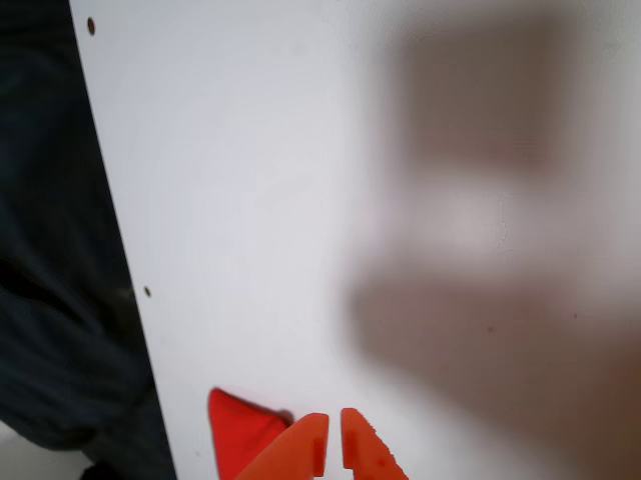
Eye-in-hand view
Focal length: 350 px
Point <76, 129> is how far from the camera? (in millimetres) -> About 288 mm.
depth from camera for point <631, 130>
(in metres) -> It's about 0.083 m away.
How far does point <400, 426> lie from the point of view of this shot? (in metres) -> The camera is 0.158 m from point <400, 426>.
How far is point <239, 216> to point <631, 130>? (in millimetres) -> My estimate is 141 mm.
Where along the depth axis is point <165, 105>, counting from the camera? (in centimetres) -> Point <165, 105> sits about 16.6 cm away.
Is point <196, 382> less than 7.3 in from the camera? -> nope
